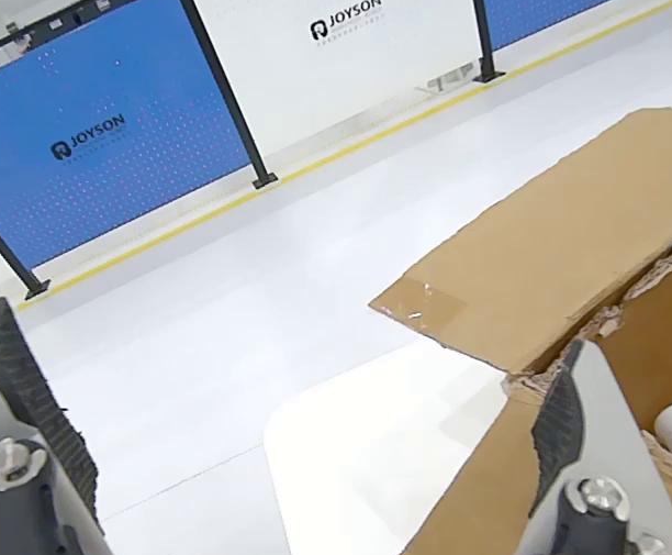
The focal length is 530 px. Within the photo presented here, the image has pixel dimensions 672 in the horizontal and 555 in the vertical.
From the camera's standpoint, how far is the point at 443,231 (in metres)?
1.962

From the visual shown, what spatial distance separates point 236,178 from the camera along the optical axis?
2.928 meters

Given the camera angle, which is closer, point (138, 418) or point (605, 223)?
point (605, 223)

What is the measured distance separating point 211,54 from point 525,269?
260.5 centimetres

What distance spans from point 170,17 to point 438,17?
1.370 m

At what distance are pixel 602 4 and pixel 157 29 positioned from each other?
2.524 meters

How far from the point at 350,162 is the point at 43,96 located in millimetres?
1532

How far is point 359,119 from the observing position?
3058 mm

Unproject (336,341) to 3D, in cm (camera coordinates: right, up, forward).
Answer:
(0.2, -20.1, 165.2)

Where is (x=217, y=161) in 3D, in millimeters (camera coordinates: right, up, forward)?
(-630, 620, 2823)

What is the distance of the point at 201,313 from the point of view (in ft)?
6.667

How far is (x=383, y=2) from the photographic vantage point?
2.753 metres

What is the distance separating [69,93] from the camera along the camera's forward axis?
249.1 centimetres

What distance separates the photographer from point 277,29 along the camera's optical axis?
264.9 cm

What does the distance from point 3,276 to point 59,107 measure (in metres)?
0.979

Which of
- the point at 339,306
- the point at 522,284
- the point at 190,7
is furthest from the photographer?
the point at 190,7

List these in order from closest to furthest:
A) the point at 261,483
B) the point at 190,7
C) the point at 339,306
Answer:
1. the point at 261,483
2. the point at 339,306
3. the point at 190,7

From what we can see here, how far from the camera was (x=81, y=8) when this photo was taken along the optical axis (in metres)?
2.434

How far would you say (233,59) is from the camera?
264.3cm

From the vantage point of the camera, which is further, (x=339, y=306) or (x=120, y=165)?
(x=120, y=165)

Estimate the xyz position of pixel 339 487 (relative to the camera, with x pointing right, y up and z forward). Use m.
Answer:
(0.005, -0.251, 0.616)

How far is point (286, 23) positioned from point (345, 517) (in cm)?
258.2

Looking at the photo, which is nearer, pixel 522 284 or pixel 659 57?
pixel 522 284
